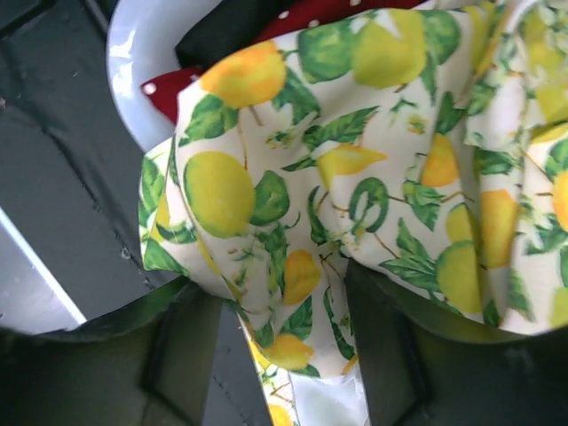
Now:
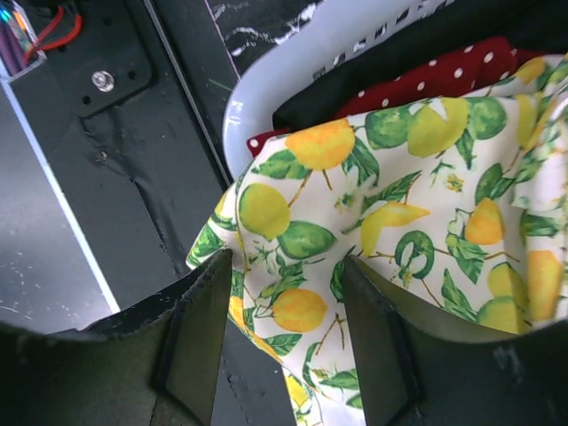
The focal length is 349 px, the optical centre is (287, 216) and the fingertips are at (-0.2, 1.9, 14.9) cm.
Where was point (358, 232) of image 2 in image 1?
[308, 180]
